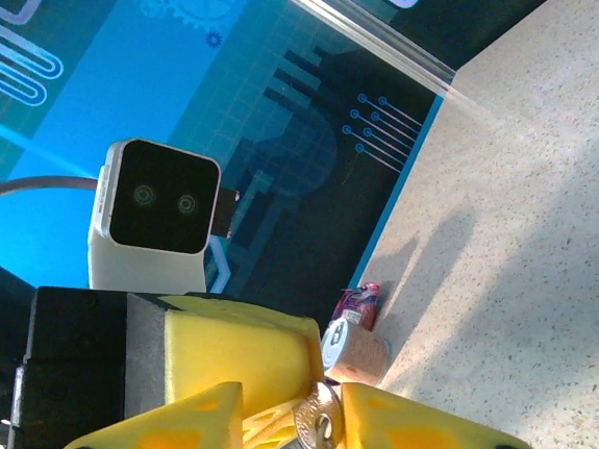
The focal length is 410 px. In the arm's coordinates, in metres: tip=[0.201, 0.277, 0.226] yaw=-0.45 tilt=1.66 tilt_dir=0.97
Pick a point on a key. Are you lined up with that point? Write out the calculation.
Key: at (316, 428)
Where the gripper would land if lowered vertically: (291, 404)
Offset right in the image ≈ 0.000 m
Offset up in the image ≈ -0.004 m
Image right, in the arm's axes = (cos(yaw), sin(yaw)) = (cos(-0.45), sin(-0.45)) = (0.900, -0.435)
Image up, in the arm's axes = (-sin(yaw), cos(yaw)) = (0.435, 0.900)
Move = offset right × image right + offset up × image up = 0.000 × (0.900, -0.435) + (-0.004) × (0.435, 0.900) = (-0.002, -0.004) m
New position = tip + move = (0.201, 0.277) + (-0.002, -0.004) = (0.199, 0.273) m
Distance to move = √((-0.002)² + (-0.004)²) = 0.004 m
Lined up (within 0.02 m)? 0.004 < 0.02, so yes
